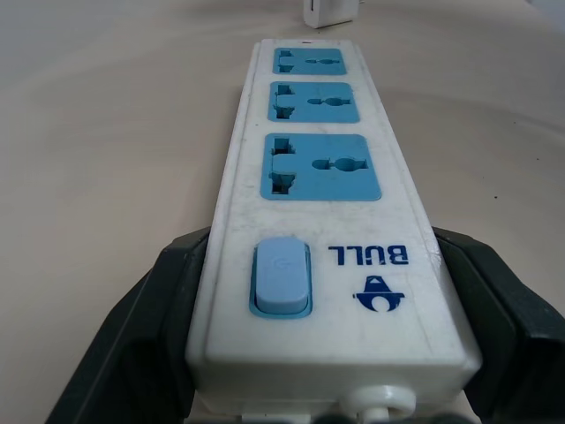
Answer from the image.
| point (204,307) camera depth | 6.9 centimeters |
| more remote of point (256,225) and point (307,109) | Point (307,109) |
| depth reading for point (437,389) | 6.7 centimeters |
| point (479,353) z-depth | 6.4 centimeters |
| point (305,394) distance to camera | 6.9 centimeters |
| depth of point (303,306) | 6.8 centimeters |
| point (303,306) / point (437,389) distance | 3.1 centimeters |
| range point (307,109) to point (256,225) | 6.4 centimeters |
